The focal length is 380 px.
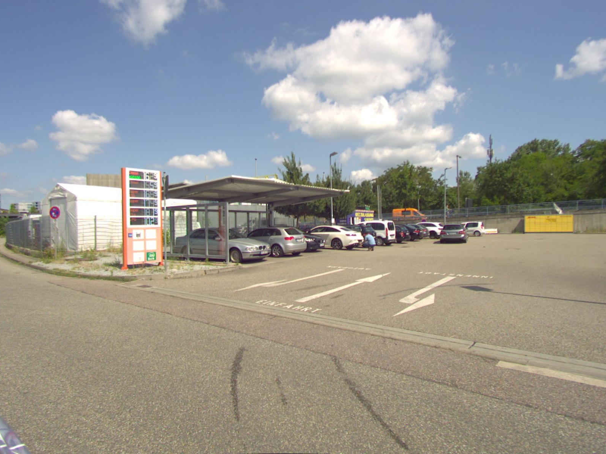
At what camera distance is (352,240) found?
21.5 m

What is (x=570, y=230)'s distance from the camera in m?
42.5

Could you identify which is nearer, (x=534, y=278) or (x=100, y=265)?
(x=534, y=278)

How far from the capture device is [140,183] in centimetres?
1365

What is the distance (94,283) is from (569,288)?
1257cm

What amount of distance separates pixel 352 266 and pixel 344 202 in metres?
20.1

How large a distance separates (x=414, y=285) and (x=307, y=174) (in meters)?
21.8

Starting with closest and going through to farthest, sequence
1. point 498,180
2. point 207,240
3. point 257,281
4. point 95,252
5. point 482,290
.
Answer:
point 482,290, point 257,281, point 207,240, point 95,252, point 498,180

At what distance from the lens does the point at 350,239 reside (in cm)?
2155

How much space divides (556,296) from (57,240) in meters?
23.4

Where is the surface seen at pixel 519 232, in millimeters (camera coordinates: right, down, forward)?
(25098, 584, 45020)

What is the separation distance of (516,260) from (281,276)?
8.46 m

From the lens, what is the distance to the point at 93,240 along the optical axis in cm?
2041

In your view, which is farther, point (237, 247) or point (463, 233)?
point (463, 233)

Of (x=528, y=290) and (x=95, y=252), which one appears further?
(x=95, y=252)

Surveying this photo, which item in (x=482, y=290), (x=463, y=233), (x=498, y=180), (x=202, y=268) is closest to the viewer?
(x=482, y=290)

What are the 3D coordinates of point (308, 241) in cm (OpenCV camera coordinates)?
(25, 75, 1974)

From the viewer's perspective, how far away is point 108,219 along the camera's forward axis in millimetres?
21222

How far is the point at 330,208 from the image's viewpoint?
3338cm

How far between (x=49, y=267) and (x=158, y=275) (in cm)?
730

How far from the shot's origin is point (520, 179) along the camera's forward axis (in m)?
47.1

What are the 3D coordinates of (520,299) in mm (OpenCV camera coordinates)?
(4223, 1368, 7579)

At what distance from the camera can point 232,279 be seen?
11.5m
